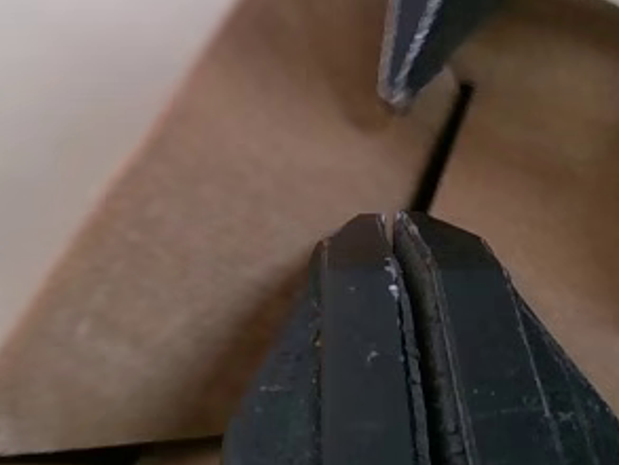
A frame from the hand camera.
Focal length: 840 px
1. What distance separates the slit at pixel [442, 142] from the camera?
roughly 114 millimetres
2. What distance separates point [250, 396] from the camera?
roughly 69 millimetres
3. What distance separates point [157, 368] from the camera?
roughly 87 millimetres
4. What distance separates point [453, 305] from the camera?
roughly 71 millimetres
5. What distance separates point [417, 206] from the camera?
roughly 109 millimetres
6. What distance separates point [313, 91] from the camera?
roughly 109 millimetres
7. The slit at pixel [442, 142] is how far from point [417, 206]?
roughly 11 millimetres
